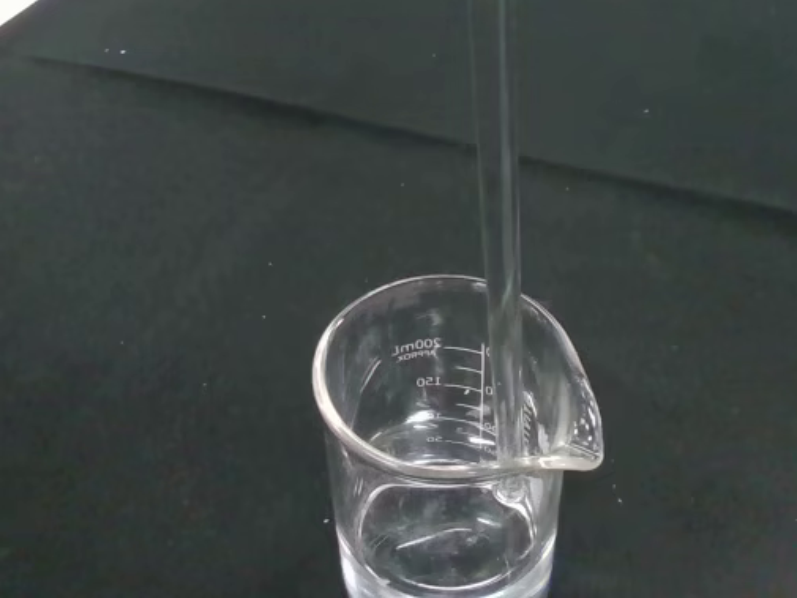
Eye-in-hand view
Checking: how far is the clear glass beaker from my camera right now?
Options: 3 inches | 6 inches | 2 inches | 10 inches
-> 10 inches
